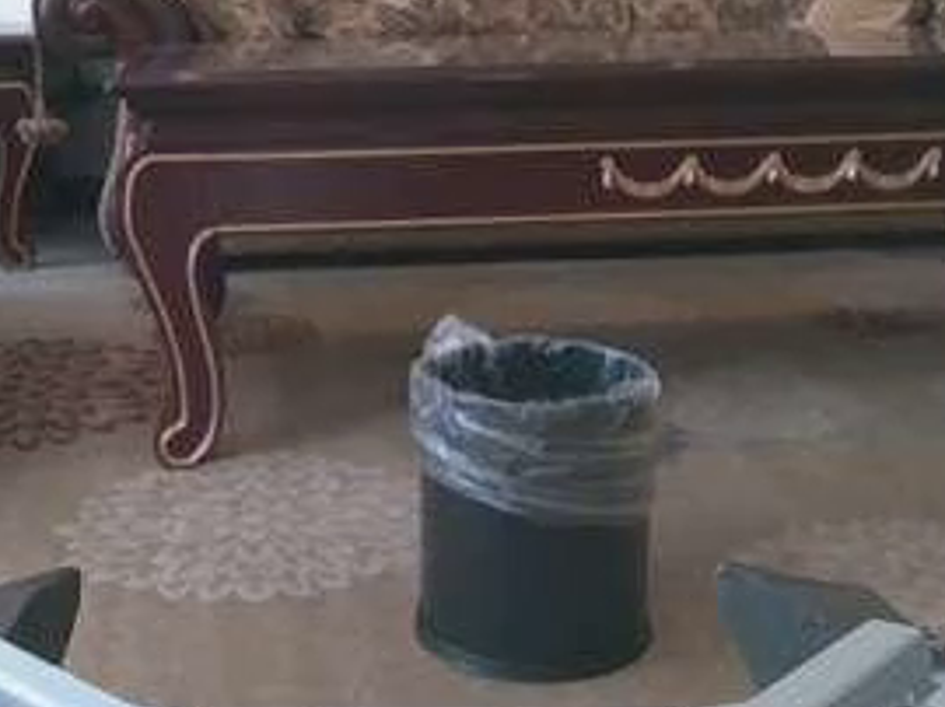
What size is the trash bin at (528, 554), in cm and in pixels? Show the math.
Physical size: about 33.9 cm
Edges: (523, 676), (537, 337)
Size in pixels = sqrt((537 - 523)^2 + (676 - 337)^2) = 339 px
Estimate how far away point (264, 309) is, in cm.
263.0
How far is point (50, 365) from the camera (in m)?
2.274
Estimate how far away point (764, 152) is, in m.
1.776
